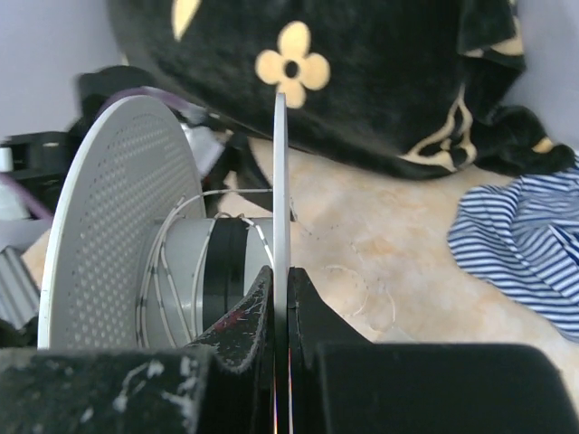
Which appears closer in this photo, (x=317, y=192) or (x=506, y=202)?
(x=506, y=202)

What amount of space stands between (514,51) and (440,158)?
16.3 cm

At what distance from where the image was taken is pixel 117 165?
149mm

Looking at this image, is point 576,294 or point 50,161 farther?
point 576,294

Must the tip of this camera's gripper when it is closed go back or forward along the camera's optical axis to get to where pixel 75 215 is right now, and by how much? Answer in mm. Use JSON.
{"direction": "back", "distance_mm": 29}

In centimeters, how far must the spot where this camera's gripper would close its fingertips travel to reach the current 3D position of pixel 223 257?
3.5

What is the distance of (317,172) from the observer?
0.664 m

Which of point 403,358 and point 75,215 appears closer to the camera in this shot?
point 403,358

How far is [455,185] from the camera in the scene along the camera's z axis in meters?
0.574

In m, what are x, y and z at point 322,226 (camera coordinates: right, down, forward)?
(0.052, 0.015, 0.616)

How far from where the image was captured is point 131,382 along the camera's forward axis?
0.105ft

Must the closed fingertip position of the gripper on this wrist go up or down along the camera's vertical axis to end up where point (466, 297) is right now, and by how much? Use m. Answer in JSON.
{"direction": "down", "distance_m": 0.084}

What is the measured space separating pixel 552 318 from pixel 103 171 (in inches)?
19.10

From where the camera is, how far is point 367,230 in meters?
0.588

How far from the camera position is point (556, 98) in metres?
0.510

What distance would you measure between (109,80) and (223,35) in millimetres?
233

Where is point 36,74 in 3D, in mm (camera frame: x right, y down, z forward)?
(-448, -252, 697)

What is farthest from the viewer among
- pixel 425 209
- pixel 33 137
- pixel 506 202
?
pixel 425 209

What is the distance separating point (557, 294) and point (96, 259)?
1.623 feet

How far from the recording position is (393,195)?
0.599 metres

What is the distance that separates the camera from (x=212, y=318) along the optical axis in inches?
6.34

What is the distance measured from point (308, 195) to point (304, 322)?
22.15 inches

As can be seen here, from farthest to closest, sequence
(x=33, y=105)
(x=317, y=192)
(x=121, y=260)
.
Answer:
(x=33, y=105)
(x=317, y=192)
(x=121, y=260)

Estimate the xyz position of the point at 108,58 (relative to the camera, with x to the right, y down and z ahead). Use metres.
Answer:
(-0.352, -0.308, 0.762)

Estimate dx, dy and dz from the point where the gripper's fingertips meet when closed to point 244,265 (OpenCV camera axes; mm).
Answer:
(-18, -1, 18)

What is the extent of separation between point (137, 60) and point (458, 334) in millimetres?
631

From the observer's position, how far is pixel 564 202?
486 millimetres
